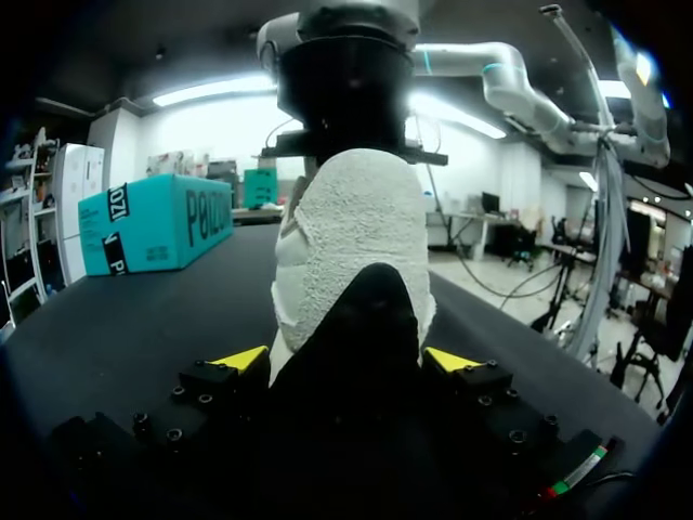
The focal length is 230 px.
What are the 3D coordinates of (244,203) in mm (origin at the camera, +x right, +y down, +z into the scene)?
(-1259, -764, 2521)

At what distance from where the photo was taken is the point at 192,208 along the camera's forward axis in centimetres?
34.1

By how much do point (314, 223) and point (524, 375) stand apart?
0.541 feet

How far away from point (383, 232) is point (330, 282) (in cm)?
2.9

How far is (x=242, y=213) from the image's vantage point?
2264mm

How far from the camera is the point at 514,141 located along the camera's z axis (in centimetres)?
331.6

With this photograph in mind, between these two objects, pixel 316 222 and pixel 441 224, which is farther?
pixel 441 224

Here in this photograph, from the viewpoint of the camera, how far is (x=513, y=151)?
339.5 cm

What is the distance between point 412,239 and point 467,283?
2.723 metres

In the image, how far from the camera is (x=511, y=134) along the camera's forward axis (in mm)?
3175

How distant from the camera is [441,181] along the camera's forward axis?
3.438 metres

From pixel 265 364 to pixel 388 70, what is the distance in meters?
0.155

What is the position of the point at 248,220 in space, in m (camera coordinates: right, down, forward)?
(-1.209, -0.554, 2.579)

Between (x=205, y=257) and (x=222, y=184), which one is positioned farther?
(x=222, y=184)

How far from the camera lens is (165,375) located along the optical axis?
0.333 feet

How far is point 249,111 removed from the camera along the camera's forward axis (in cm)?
245.1

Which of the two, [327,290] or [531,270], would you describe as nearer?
[327,290]
